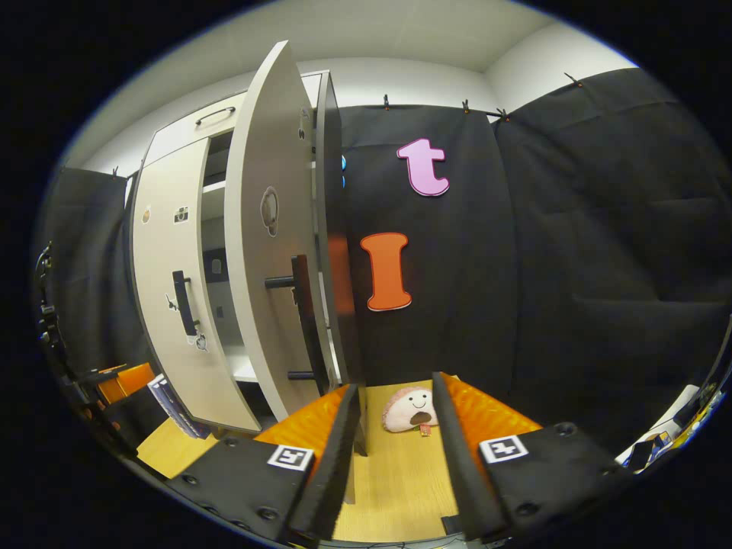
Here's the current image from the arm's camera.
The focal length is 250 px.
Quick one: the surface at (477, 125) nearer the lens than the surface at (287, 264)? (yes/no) No.
